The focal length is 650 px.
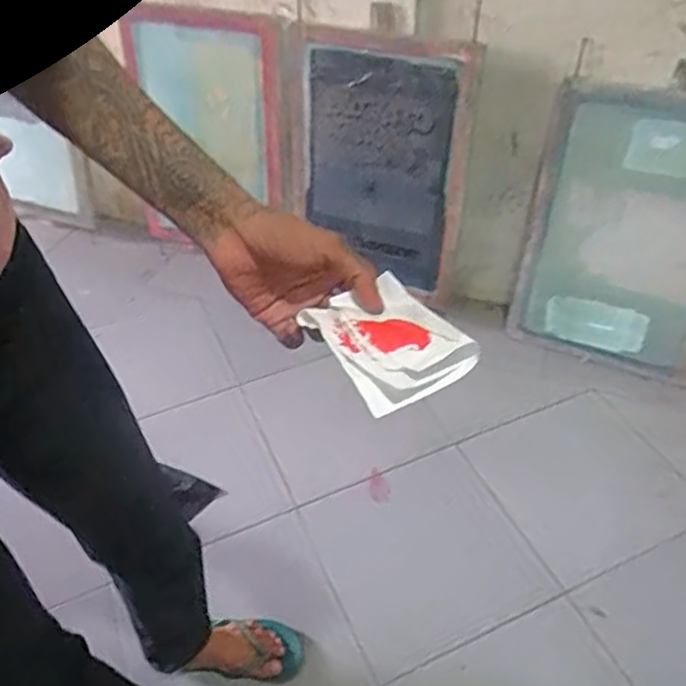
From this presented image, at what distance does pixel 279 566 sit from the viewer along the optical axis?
1.31 m

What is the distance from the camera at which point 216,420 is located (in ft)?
5.11

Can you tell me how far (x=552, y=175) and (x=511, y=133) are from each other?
13.7 centimetres

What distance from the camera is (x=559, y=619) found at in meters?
1.26

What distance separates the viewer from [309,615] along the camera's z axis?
1244mm

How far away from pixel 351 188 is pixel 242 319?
0.47 metres

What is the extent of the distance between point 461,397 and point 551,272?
1.222 feet

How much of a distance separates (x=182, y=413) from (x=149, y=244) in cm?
75.3

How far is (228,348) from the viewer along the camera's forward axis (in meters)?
1.78

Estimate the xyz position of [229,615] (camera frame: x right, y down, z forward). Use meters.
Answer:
(-0.208, 0.502, 1.197)

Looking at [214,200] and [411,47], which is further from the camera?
[411,47]

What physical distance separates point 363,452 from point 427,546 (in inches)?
10.38

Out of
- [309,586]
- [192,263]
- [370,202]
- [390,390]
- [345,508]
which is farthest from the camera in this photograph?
[192,263]

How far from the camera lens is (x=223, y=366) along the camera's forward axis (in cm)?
174.2

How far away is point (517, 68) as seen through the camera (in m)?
1.39

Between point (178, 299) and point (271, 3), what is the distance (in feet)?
2.75

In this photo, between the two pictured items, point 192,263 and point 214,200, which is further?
point 192,263

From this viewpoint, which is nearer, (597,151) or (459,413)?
(597,151)

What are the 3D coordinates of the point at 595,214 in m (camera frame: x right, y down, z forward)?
(0.573, -0.292, 1.480)

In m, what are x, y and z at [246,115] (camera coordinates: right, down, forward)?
(-0.252, -0.592, 1.696)

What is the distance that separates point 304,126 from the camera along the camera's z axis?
163.3 cm

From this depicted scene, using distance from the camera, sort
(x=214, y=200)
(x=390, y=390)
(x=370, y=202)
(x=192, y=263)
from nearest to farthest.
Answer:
1. (x=390, y=390)
2. (x=214, y=200)
3. (x=370, y=202)
4. (x=192, y=263)

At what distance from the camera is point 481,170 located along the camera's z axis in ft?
5.23
